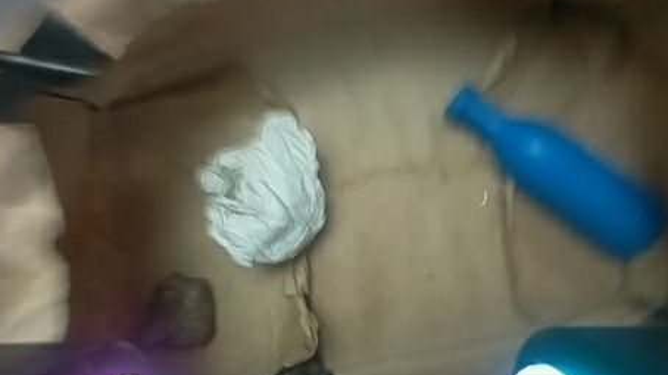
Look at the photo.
Looking at the crumpled white paper wad and the small dark brown rough rock, which would measure shorter in length if you took a ruler to it?
Answer:
small dark brown rough rock
Given that the crumpled white paper wad won't move, must the torn brown paper bag @ [400, 271] go left or right to reach it?
Answer:
left
Holding the camera still, in which sideways direction must the small dark brown rough rock be moved to be centred in the image?
Answer:
right
Answer right or left: where is the crumpled white paper wad relative to the blue plastic bottle in the photo?
Answer:
left
